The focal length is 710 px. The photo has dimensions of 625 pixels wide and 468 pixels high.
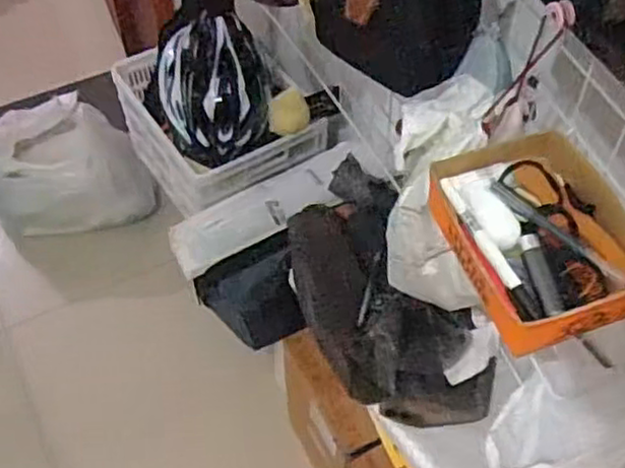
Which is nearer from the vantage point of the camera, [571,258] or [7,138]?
[571,258]

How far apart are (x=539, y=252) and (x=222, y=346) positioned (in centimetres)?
133.5

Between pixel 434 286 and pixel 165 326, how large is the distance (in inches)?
46.80

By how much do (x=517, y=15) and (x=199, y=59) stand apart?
771 millimetres

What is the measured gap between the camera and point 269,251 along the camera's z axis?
1.278m

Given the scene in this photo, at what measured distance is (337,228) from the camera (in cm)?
105.8

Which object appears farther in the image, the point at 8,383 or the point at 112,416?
the point at 8,383

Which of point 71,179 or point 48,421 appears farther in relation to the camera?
point 71,179

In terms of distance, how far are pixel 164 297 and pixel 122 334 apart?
0.139 meters

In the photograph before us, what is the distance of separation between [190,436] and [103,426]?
210 millimetres

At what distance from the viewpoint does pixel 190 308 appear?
6.029 feet

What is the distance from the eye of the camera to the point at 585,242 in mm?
598

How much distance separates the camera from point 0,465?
1831 millimetres

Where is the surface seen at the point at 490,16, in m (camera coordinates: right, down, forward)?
(0.176, -0.215, 0.699)

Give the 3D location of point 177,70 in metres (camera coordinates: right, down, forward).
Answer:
(-0.253, -0.306, 1.323)

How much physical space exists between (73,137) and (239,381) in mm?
759

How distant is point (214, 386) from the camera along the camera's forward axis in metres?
1.799

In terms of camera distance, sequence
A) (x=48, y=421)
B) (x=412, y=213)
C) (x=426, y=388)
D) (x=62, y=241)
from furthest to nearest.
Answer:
(x=62, y=241), (x=48, y=421), (x=426, y=388), (x=412, y=213)

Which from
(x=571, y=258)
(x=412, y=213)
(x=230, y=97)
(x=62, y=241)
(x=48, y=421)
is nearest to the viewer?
(x=571, y=258)

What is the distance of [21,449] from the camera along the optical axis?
1.859m

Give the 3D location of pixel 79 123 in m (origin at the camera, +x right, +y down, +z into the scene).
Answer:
(-0.590, -0.281, 1.794)

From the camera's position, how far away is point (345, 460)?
1.209 m

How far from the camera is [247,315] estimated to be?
4.295ft
